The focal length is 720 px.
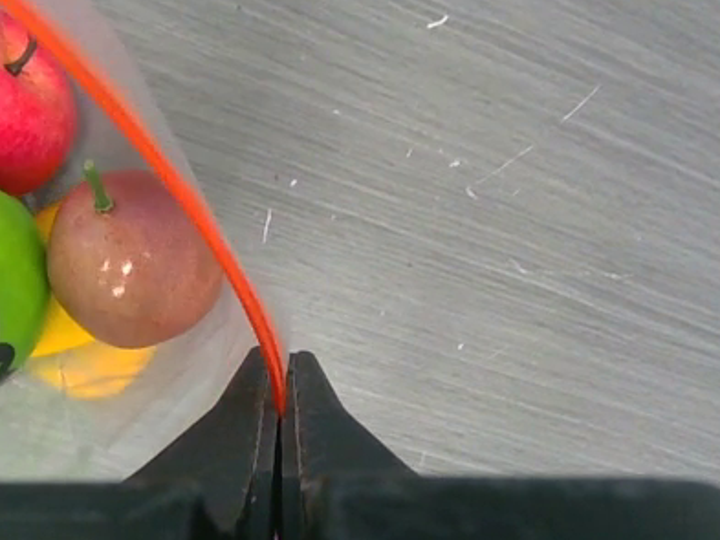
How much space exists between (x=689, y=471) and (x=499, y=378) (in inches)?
5.57

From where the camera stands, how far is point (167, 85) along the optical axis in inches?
13.06

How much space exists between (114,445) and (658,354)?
1.001 feet

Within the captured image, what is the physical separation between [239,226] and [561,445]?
21.9 cm

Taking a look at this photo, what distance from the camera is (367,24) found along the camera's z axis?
1.183 feet

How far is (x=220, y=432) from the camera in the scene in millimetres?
96

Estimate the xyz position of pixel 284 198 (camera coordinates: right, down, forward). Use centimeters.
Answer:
(-3.7, -3.5, 35.3)

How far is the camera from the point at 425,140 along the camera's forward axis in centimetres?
37.5

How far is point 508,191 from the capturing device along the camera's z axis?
391mm

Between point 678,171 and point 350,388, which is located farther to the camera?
point 678,171

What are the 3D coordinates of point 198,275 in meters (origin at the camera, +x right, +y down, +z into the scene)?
(-0.053, 0.002, 0.233)

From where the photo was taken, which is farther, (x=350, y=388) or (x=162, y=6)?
(x=350, y=388)

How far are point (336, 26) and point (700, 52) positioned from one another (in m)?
0.214

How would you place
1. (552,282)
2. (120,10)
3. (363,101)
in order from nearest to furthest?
(120,10) < (363,101) < (552,282)

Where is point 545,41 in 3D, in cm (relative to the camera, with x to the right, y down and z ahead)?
(9.7, -12.1, 39.2)

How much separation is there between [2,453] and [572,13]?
365 mm

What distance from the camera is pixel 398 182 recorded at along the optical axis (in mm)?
372

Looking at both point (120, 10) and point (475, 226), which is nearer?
point (120, 10)

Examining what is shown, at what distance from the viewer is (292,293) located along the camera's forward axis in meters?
0.358

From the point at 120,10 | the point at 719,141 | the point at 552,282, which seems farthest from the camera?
the point at 719,141

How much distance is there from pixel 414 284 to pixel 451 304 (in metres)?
0.024

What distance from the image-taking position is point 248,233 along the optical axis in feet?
1.144

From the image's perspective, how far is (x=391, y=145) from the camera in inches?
14.52
